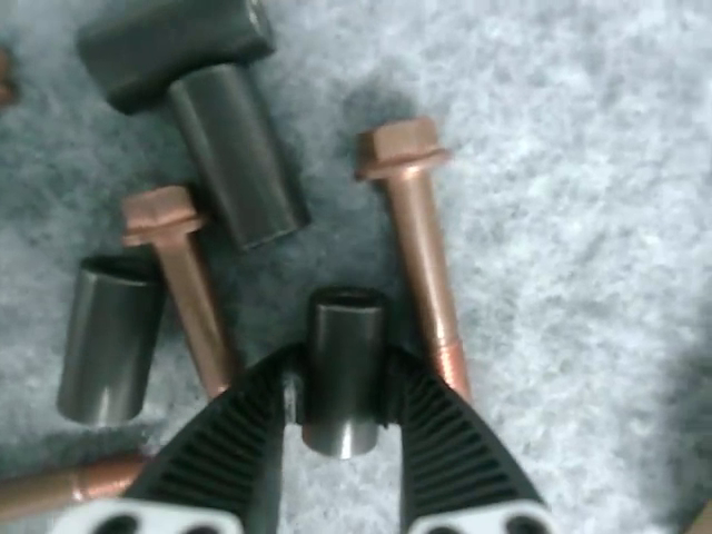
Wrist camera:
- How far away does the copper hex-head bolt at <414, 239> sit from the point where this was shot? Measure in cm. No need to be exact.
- In camera coordinates, the copper hex-head bolt at <414, 239> has a depth of 10 cm.
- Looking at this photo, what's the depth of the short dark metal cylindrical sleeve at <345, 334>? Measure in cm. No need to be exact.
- The short dark metal cylindrical sleeve at <345, 334> has a depth from the camera of 10 cm.
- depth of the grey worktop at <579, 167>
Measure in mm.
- In this image, the depth of the grey worktop at <579, 167> is roughly 108 mm.
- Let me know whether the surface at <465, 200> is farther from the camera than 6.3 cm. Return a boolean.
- true
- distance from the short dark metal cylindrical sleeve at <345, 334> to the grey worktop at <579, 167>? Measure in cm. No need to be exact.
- As the crow flies, the short dark metal cylindrical sleeve at <345, 334> to the grey worktop at <579, 167> is 6 cm.
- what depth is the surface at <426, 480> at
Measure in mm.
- From where the picture was taken, the surface at <426, 480> is about 86 mm away.
